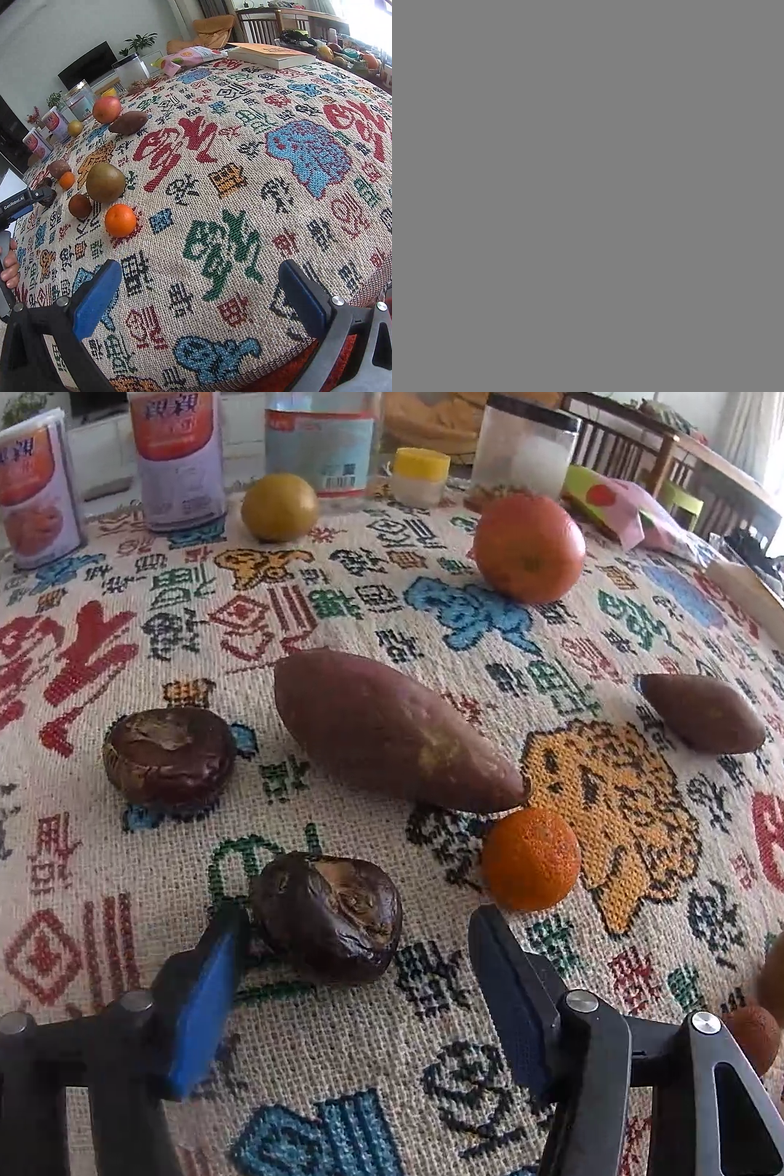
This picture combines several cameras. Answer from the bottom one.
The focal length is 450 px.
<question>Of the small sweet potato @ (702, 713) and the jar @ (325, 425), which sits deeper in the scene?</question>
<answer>The jar</answer>
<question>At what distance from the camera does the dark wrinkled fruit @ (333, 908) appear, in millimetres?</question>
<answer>108 mm</answer>
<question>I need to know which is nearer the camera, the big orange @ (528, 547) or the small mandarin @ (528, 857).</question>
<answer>The small mandarin</answer>
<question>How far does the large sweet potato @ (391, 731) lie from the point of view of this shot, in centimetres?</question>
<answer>13.4 cm</answer>
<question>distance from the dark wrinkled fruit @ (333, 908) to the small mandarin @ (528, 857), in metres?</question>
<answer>0.060 m</answer>
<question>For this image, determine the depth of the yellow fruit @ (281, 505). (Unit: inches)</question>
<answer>9.3 in</answer>
